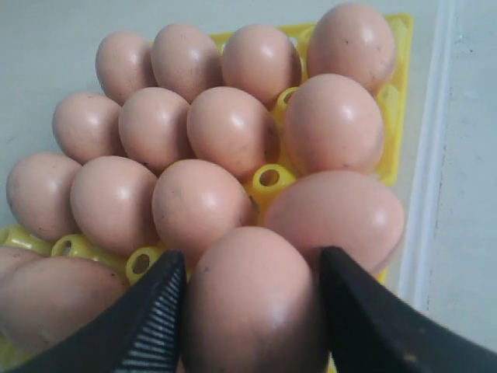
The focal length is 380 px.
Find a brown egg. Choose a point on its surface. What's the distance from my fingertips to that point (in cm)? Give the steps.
Where the fingertips would meet: at (252, 278), depth ≈ 12.0 cm
Brown egg: at (112, 186), depth ≈ 16.3 cm
Ahead = object depth - fingertip depth = 16.3 - 12.0 = 4.3 cm
Right of the fingertips ≈ -5.9 cm
Down from the fingertips ≈ -2.7 cm
Straight-line distance = √(ahead² + right² + down²) = √(4.3² + (-5.9)² + (-2.7)²) = 7.8 cm
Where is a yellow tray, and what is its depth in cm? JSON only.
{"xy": [272, 179], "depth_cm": 16.3}
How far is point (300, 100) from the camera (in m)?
0.147
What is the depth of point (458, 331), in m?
0.150
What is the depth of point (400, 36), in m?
0.183
